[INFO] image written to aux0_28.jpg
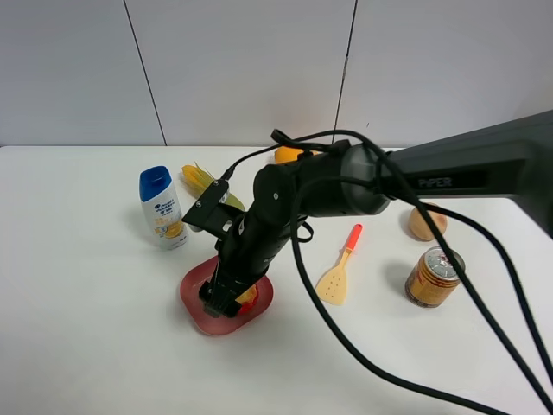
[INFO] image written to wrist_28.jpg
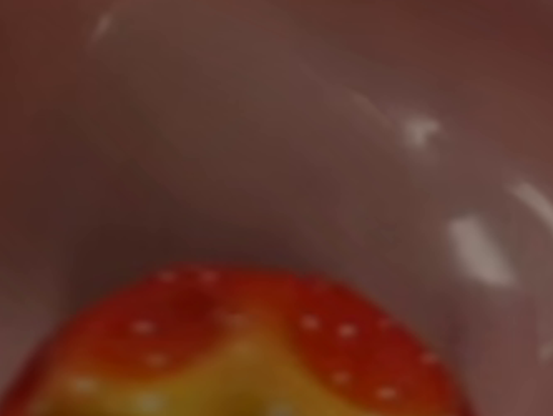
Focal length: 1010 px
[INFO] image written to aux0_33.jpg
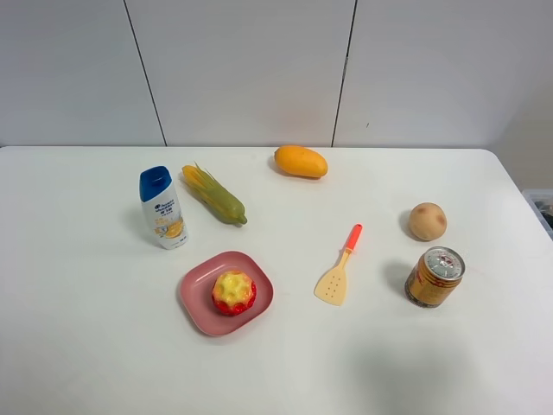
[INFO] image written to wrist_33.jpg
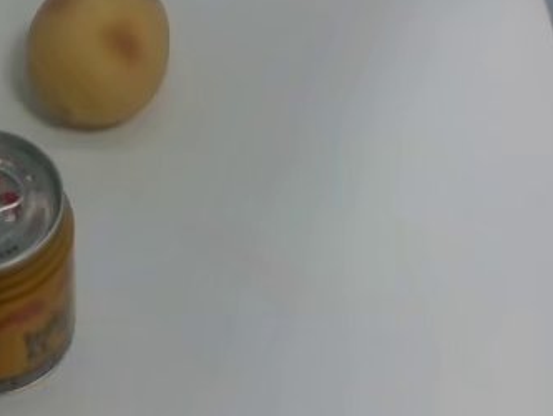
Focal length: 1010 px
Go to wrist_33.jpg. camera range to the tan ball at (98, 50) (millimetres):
439
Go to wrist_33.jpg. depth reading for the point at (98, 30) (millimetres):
439
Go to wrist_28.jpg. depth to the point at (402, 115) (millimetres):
168
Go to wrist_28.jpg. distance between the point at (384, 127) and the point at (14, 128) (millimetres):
62
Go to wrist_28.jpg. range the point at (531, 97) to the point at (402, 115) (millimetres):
21
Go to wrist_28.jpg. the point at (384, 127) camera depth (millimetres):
168
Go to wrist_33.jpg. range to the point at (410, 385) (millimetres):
424
